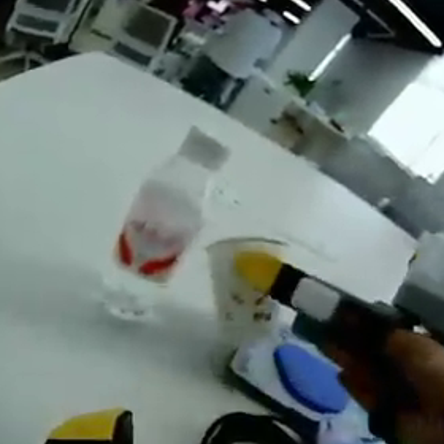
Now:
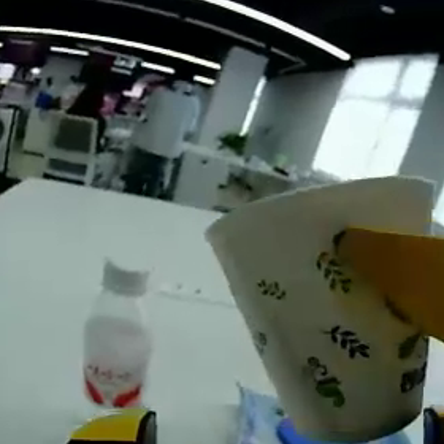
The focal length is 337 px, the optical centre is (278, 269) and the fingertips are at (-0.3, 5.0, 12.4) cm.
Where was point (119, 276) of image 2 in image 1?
[202, 146]
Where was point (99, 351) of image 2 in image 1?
[147, 211]
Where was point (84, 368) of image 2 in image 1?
[126, 226]
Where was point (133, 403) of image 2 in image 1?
[163, 275]
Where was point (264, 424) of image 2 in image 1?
[267, 341]
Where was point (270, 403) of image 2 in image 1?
[280, 324]
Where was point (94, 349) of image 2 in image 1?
[143, 209]
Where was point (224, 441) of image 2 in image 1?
[220, 345]
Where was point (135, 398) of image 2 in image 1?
[166, 269]
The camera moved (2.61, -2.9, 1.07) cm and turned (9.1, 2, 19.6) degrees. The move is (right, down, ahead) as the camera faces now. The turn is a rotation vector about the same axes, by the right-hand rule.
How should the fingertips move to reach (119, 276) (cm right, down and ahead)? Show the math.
Same point in image 1: (202, 146)
Lens distortion: too large to triangulate
Depth by eye ≈ 19.5 cm
Right of the camera ≈ -10.0 cm
Down from the camera ≈ 0.4 cm
Offset = (right, down, depth) − fingertips = (-10.0, 0.4, 19.5) − (-0.3, 5.0, 12.4) = (-9.7, -4.6, 7.1) cm
Is that point where the fingertips would close? no
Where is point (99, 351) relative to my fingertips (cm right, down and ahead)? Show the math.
Same point in image 1: (147, 211)
Lens distortion: too large to triangulate
Depth by eye ≈ 20.0 cm
Right of the camera ≈ -12.2 cm
Down from the camera ≈ 5.5 cm
Offset = (right, down, depth) − fingertips = (-12.2, 5.5, 20.0) − (-0.3, 5.0, 12.4) = (-11.9, 0.5, 7.6) cm
Is that point where the fingertips would close? no
